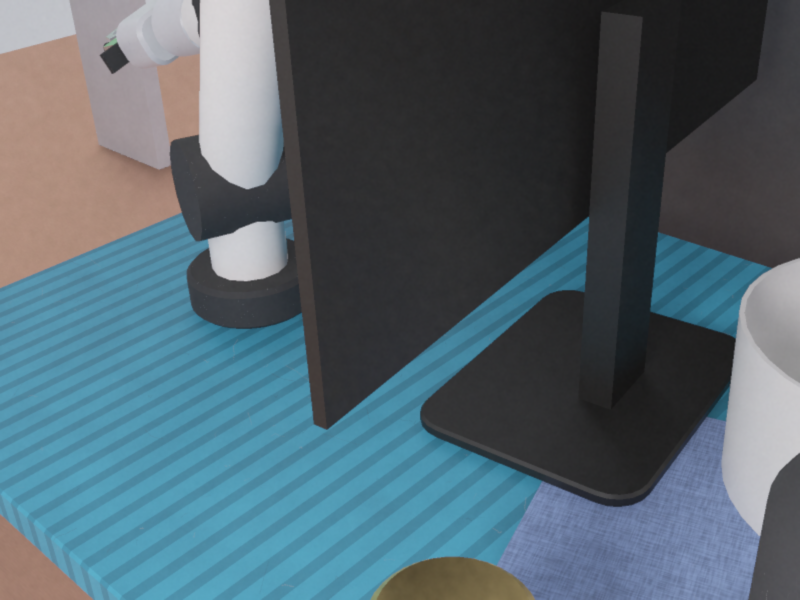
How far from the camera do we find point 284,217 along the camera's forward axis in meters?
0.812

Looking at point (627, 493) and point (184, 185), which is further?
point (184, 185)

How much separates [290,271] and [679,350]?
0.317 m

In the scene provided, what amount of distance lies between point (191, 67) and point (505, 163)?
4.107 meters

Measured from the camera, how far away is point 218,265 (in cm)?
82.7

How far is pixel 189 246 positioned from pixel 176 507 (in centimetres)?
37.1

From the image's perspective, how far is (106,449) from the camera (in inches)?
27.38

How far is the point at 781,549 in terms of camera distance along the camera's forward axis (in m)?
0.270

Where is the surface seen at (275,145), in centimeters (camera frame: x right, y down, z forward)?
(-9.4, -11.6, 75.4)

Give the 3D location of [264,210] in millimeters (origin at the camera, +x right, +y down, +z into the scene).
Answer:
(-107, -71, 791)

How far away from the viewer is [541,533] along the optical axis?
0.606 meters

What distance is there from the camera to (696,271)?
34.51 inches

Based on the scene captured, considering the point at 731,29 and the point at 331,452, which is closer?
the point at 331,452

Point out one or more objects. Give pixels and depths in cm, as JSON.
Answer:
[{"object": "monitor", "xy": [485, 185], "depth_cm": 51.7}]

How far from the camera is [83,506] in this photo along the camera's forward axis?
2.118 ft

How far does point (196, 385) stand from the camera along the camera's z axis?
75.8 centimetres

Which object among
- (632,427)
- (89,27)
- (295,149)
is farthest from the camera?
(89,27)

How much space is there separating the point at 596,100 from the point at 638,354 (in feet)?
0.657
